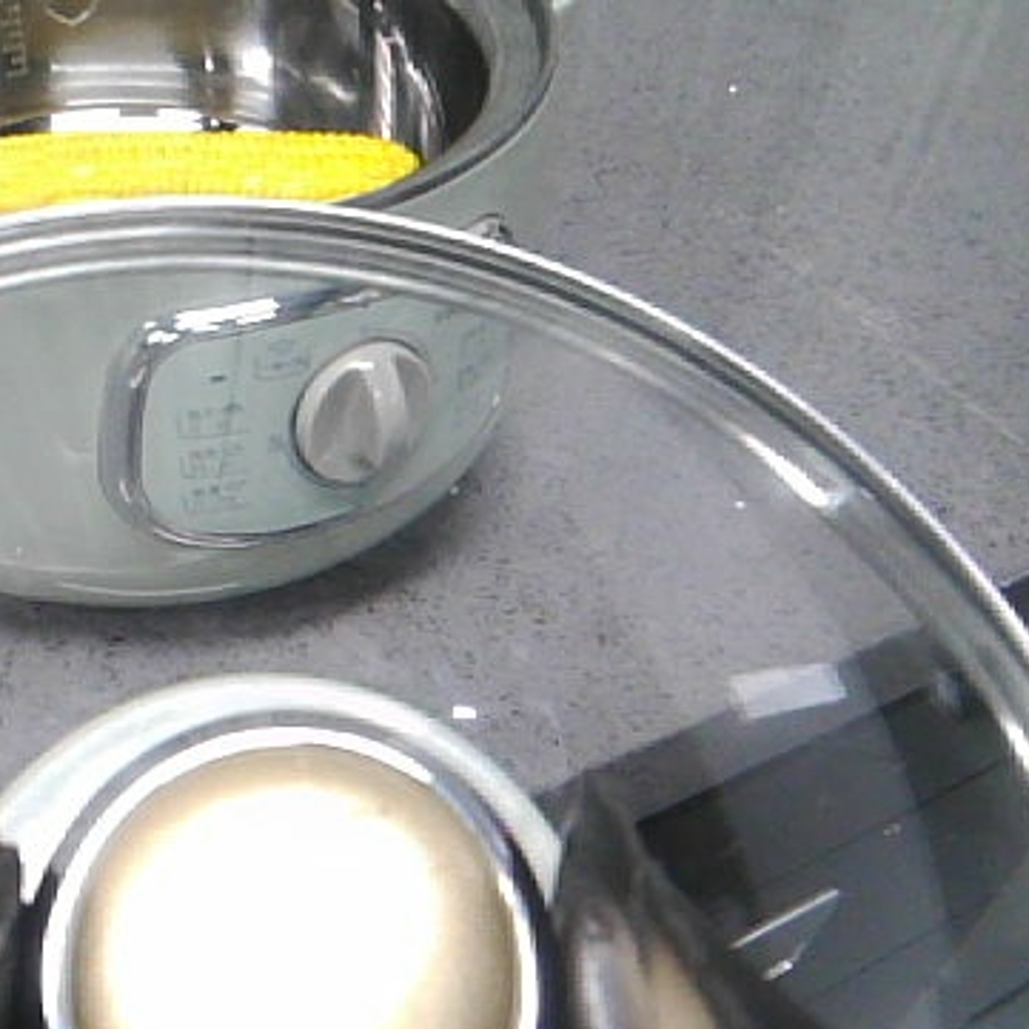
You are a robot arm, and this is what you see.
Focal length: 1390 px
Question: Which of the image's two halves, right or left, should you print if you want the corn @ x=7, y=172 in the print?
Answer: Left

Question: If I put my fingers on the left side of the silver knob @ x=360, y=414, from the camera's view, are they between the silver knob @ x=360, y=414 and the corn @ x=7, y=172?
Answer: Yes

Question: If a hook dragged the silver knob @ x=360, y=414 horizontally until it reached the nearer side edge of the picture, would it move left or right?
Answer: Left

